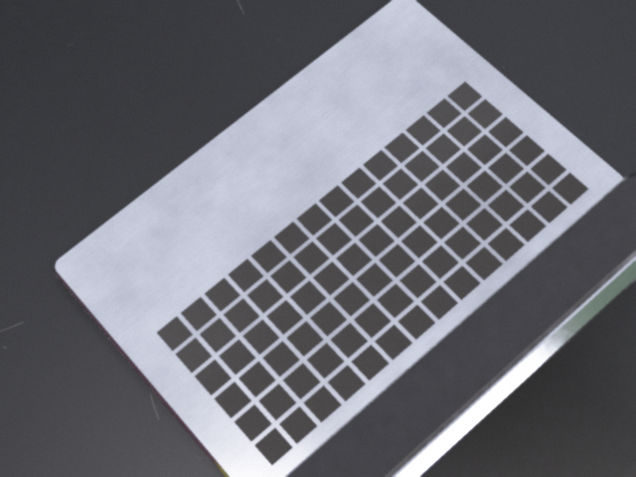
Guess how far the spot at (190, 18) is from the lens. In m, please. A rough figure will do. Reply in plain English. About 0.80 metres.
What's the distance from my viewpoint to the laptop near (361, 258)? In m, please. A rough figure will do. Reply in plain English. Close to 0.69 metres.
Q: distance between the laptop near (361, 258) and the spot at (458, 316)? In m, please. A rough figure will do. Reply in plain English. They're about 0.07 metres apart.
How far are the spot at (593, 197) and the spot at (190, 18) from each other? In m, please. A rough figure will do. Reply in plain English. Looks like 0.31 metres.
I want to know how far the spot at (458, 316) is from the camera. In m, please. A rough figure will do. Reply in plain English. 0.67 metres or so.
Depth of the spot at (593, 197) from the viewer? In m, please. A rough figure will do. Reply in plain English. 0.70 metres, roughly.
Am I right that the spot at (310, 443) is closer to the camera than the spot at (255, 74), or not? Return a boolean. true
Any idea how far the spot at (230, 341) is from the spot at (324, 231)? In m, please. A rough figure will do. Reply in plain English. About 0.09 metres, straight-line.
